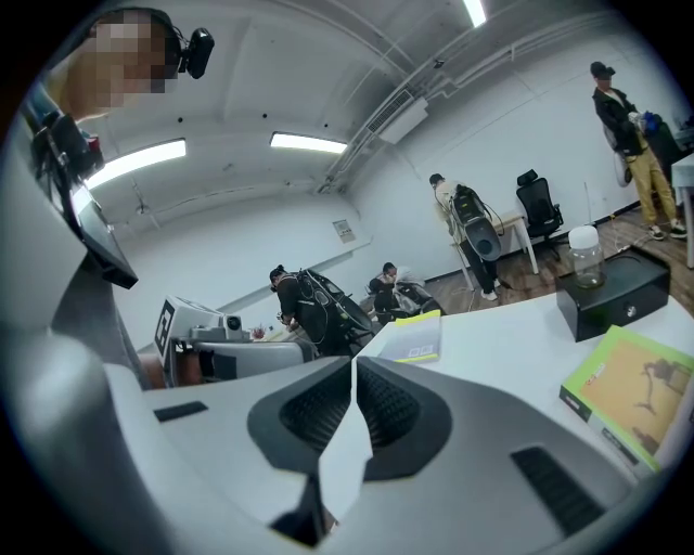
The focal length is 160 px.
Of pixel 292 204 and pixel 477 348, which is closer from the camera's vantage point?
pixel 477 348

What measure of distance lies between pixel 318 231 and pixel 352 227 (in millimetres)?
976

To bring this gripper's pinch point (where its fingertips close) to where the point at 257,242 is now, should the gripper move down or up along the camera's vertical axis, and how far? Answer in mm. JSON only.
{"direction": "up", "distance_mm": 636}

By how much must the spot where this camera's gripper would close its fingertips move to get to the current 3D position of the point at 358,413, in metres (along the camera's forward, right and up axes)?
(0.206, 0.019, -0.264)

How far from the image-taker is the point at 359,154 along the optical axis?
2798 mm

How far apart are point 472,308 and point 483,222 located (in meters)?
0.984

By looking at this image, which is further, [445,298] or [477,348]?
[445,298]

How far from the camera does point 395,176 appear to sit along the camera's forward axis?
3.013 meters

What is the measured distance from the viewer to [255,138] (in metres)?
1.652

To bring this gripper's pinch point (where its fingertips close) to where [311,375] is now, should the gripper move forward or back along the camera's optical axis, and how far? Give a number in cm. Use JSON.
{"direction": "back", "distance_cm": 3.1}

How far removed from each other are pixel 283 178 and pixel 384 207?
7.167 feet

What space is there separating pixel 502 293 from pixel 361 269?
270.2cm

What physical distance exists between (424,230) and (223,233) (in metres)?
3.641

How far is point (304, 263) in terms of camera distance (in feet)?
9.520

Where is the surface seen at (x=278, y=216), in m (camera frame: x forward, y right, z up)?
(2.819, -1.412, 1.144)

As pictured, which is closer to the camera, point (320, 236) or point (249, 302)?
point (249, 302)

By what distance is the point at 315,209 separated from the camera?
11.001 feet

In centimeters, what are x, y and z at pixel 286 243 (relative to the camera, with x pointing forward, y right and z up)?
(280.1, -119.7, 60.6)

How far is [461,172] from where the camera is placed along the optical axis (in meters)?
2.207

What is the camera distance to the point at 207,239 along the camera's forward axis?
202.0 centimetres

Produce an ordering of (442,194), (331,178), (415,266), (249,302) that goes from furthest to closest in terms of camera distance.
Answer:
(415,266), (331,178), (249,302), (442,194)

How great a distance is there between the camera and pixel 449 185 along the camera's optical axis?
1.535 m

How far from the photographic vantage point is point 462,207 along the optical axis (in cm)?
142.2

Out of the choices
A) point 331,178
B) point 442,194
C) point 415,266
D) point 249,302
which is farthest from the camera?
point 415,266

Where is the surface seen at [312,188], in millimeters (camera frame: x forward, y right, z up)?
(3346, -901, 1994)

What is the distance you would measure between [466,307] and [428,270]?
1.687 m

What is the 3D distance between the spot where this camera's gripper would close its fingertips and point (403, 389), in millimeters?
49
